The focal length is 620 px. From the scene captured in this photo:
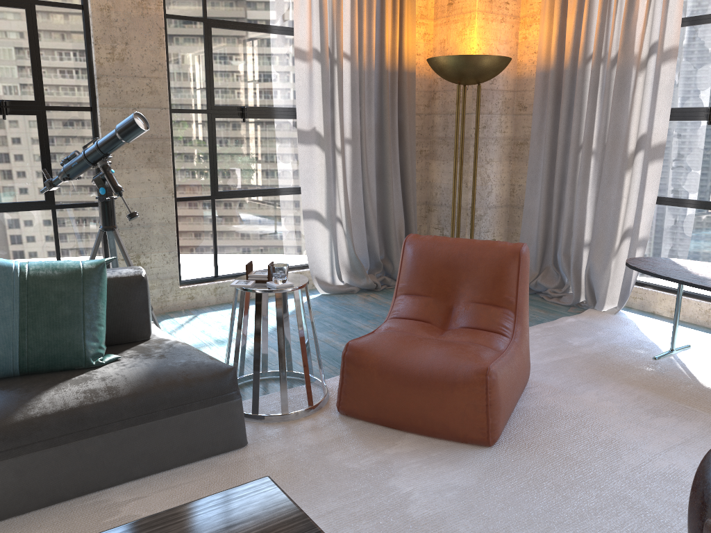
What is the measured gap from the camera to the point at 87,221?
163 inches

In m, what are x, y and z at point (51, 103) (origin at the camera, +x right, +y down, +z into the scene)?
(-1.93, -1.03, 3.90)

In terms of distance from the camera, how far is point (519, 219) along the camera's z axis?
18.1 feet

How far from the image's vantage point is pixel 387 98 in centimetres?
497

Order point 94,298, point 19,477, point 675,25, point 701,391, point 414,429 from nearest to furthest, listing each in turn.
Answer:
point 19,477, point 94,298, point 414,429, point 701,391, point 675,25

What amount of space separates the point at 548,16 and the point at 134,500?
4.46 meters

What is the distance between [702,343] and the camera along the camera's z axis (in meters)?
3.87

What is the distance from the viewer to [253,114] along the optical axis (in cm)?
466

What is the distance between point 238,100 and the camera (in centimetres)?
459

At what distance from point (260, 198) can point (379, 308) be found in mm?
1275

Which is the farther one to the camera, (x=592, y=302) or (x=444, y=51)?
(x=444, y=51)

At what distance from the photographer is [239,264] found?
4840 millimetres

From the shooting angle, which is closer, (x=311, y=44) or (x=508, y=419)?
(x=508, y=419)

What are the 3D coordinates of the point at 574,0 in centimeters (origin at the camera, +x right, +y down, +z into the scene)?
(163, -198, 458)

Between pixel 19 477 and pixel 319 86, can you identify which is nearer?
pixel 19 477

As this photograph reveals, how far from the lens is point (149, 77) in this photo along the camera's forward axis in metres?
4.13

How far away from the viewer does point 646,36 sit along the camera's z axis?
4118 mm

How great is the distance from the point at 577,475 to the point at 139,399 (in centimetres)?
171

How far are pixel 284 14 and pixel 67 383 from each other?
3.38m

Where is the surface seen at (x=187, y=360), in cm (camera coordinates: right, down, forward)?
(-70, 39, 256)

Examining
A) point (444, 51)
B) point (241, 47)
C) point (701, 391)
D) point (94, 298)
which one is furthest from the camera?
point (444, 51)

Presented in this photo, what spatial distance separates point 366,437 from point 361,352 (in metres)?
0.37

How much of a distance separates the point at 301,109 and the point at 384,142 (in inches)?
29.9
